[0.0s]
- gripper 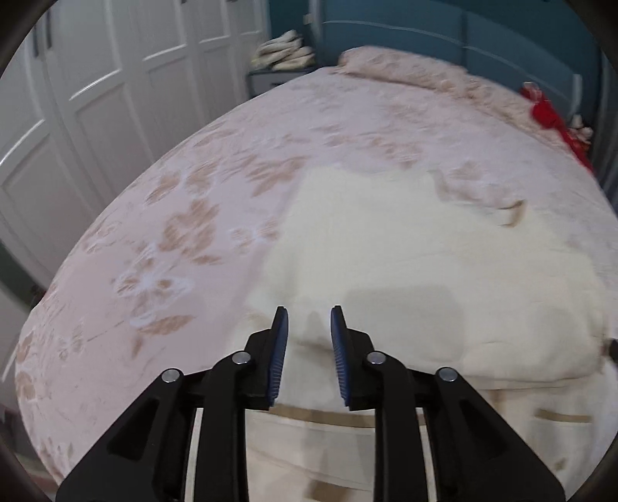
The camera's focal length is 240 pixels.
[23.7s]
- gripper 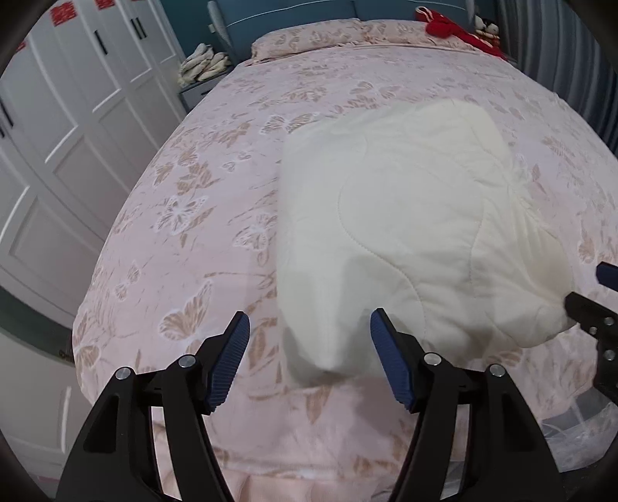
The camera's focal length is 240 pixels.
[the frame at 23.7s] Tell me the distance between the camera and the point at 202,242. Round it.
Maybe 33 centimetres.
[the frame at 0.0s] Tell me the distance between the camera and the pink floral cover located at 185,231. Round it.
The camera is 29 centimetres from the pink floral cover located at 185,231.
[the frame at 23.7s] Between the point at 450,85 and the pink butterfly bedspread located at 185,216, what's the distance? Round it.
About 79 centimetres.
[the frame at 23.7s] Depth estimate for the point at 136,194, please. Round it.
Roughly 47 centimetres.
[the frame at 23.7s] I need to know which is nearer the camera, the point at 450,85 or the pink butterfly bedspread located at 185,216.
It's the pink butterfly bedspread located at 185,216.
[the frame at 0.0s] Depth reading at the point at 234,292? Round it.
Somewhere near 23 centimetres.
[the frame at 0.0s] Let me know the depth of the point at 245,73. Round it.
I'd say 128 centimetres.
